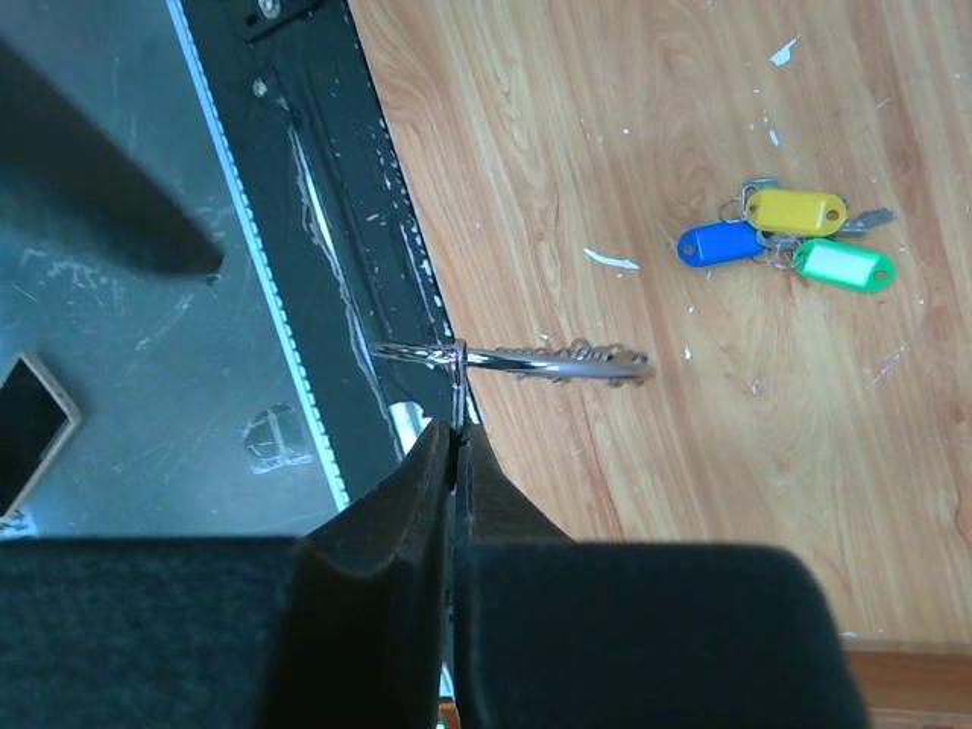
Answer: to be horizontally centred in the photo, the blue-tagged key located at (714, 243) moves left.
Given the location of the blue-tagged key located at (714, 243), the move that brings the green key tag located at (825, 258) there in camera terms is 5.5 cm to the left, 1.0 cm up and 1.2 cm forward.
